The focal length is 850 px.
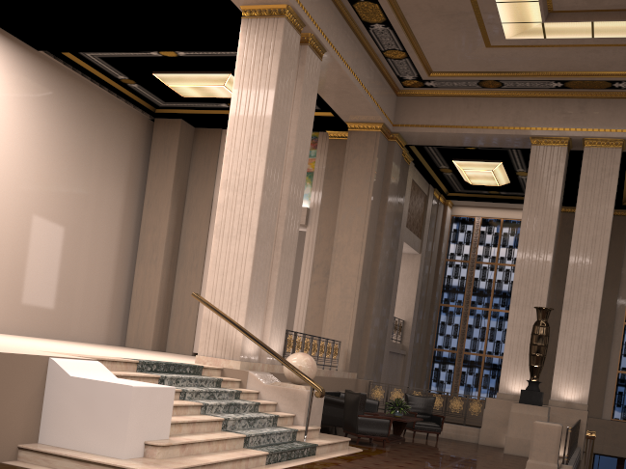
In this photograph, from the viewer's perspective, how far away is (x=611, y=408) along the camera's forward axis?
22.9 meters

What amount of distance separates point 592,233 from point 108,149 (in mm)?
10297

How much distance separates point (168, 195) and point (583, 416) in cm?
1022

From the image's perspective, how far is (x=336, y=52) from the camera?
15.0 metres

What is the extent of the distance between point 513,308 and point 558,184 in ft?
8.62

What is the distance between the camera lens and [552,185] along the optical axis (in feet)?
58.4

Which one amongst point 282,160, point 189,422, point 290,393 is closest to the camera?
point 189,422

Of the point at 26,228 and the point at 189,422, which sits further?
the point at 26,228

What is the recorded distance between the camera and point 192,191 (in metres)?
20.4

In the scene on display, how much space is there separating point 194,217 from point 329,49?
22.6 ft

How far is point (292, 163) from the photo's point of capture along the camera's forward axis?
45.2 ft

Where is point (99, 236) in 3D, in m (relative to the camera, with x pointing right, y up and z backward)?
(-4.69, -0.05, -18.67)

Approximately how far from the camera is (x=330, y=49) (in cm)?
1473

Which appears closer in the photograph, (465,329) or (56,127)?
(56,127)

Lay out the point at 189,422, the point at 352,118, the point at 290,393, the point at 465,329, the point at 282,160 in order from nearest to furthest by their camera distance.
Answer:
the point at 189,422, the point at 290,393, the point at 282,160, the point at 352,118, the point at 465,329

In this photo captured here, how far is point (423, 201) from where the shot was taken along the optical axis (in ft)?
76.3

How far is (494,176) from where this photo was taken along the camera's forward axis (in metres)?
21.6

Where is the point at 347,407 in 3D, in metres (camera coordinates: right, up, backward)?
(0.57, -2.77, -13.50)

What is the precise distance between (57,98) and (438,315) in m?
13.1

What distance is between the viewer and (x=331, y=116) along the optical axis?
61.4ft

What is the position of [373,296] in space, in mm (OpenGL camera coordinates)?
(1318, -1353, -18545)

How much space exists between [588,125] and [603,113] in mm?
350

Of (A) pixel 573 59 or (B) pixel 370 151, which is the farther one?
(B) pixel 370 151
